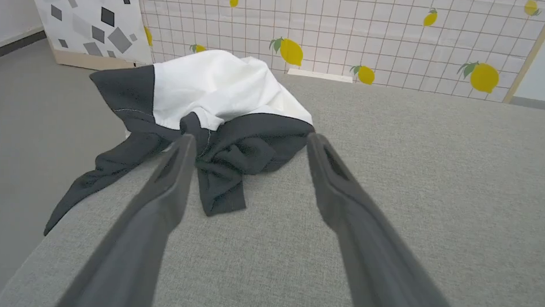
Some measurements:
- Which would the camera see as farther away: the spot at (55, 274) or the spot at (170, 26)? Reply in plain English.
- The spot at (170, 26).
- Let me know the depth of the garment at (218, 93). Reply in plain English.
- 28.4 cm or so.
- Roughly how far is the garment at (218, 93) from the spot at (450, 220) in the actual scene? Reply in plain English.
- Somewhere around 24.2 cm.
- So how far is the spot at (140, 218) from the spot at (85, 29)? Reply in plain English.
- Looks like 133.9 cm.
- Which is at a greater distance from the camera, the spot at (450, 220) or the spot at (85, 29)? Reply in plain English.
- The spot at (85, 29), by depth.
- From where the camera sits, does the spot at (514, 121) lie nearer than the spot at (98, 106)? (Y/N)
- Y
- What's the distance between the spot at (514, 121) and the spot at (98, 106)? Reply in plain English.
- roughly 117.0 cm
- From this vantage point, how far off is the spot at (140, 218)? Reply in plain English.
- 7.3 cm, roughly.
